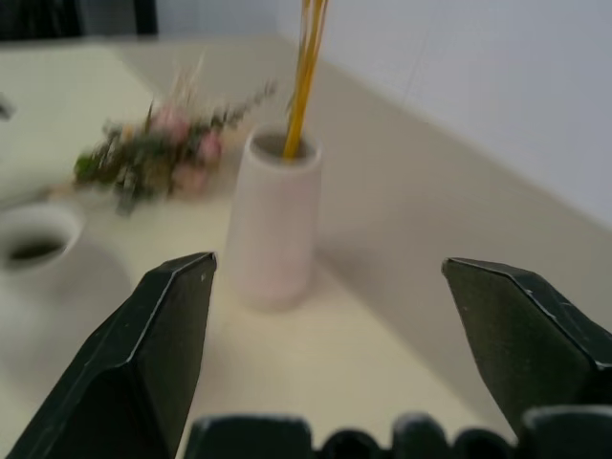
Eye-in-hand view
> Could you check which is nearer to the camera, the spot at column 588, row 332 or the spot at column 303, row 58?
spot at column 588, row 332
> For this image, determine the depth of the spot at column 100, row 216. Measure in centimeters.
38.9
> Between the spot at column 588, row 332 and the spot at column 558, row 436, what's the distance (centimeters)?
2.3
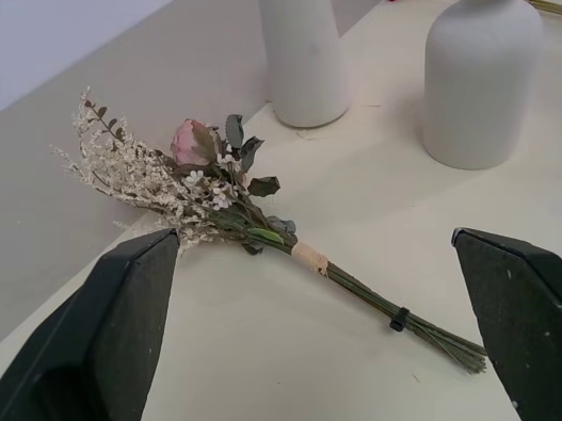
> Could you check which is nearer to the camera, the spot at column 273, row 269 or the spot at column 516, row 27?
spot at column 516, row 27
> For this image, determine the depth of the spot at column 127, row 400. Measure in centimeters.
7.0
> Between the spot at column 127, row 400 and the spot at column 298, row 12, what's the distance (centimeters)?
33.6
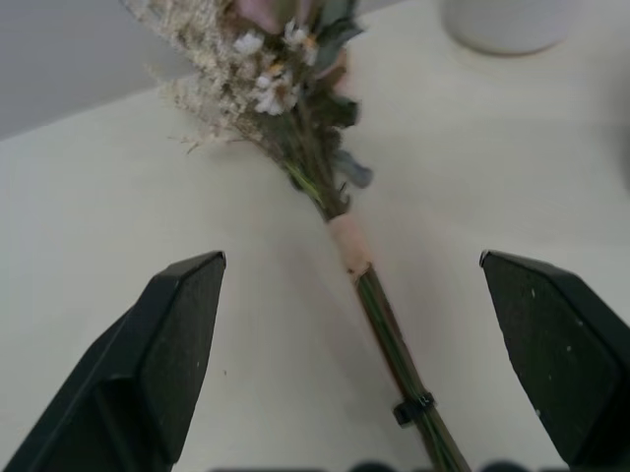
> Could you check which is nearer to the camera, the spot at column 564, row 281 or the spot at column 392, row 444?
spot at column 564, row 281
> For this image, determine the depth of the spot at column 543, row 21. Measure in centimeters.
23.4
> Between the spot at column 564, row 281 and the spot at column 282, row 66, what's the distance (centimeters)?
14.3
